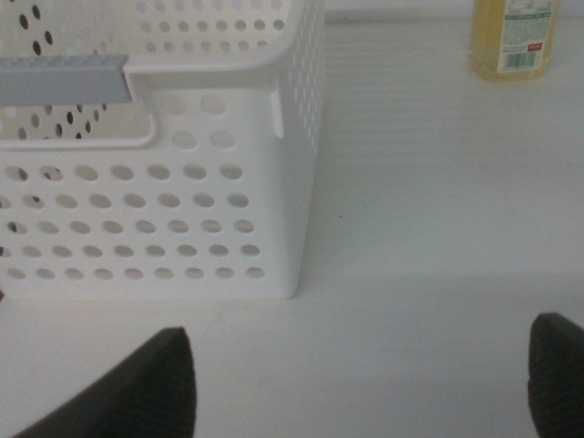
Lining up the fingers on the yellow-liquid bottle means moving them 128 mm to the right and 53 mm up.
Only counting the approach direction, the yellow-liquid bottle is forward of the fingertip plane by 369 mm.
